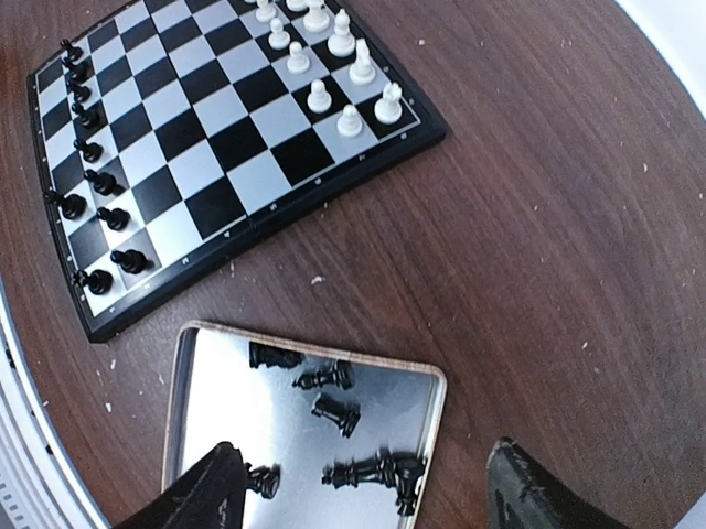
how far r the fingers from the metallic tray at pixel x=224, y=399
a. 0.157 m b. 0.341 m
Answer:
a.
how far r the fingers from the board at pixel x=218, y=154
a. 0.205 m b. 0.446 m c. 0.094 m
Answer:
a.
how far r the fingers from the black pawn at pixel x=134, y=261
a. 0.192 m b. 1.863 m c. 0.873 m d. 0.410 m
Answer:
a.
